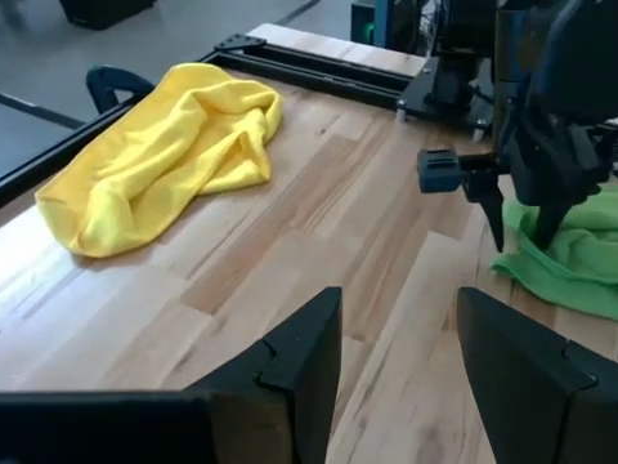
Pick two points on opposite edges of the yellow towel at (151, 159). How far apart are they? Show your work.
True size ≈ 29.9 cm
Edge pixels: (43, 217), (276, 94)
Size in the image = √((276 − 43)² + (217 − 94)²) = 263 px
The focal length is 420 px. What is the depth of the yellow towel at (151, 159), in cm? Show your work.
Distance = focal length × true size / size in the image = 420 × 29.9 / 263 = 47.7 cm
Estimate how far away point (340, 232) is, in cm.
42.9
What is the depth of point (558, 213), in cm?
34.9
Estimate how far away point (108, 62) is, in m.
2.58
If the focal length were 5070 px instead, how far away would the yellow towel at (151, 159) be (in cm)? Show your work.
Distance = focal length × true size / size in the image = 5070 × 29.9 / 263 = 576.4 cm
